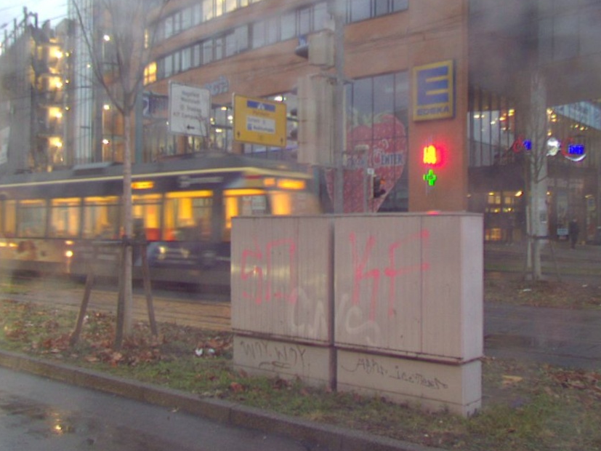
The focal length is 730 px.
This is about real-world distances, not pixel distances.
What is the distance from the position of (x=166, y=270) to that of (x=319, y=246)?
41.0 ft

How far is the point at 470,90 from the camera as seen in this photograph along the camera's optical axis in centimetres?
4363

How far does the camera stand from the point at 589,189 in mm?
45791

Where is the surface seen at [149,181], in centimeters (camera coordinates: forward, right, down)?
(1852, -393, -111)

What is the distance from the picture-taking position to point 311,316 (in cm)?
616

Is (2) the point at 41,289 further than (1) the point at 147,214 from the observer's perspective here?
No

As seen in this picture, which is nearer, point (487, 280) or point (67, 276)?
point (487, 280)

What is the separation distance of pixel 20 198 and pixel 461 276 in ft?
65.8

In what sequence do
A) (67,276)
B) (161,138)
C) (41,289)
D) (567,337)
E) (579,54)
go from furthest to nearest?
(161,138) → (579,54) → (67,276) → (41,289) → (567,337)

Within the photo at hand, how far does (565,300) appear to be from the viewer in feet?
55.5

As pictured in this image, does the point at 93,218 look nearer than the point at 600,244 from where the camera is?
Yes

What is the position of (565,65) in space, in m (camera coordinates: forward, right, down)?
(38.50, 13.65, -8.11)

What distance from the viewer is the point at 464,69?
130ft

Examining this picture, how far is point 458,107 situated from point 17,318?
1246 inches

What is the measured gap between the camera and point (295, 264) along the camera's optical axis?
20.6 feet

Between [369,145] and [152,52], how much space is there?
2.87 meters

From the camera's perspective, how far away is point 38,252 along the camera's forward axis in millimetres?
21799

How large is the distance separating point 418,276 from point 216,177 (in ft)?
39.3

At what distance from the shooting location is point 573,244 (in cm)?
4523

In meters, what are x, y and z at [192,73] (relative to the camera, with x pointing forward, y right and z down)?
(55.91, -8.52, -11.54)

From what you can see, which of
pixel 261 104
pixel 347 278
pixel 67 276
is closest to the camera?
pixel 347 278

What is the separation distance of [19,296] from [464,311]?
14331 mm

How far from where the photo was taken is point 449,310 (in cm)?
537
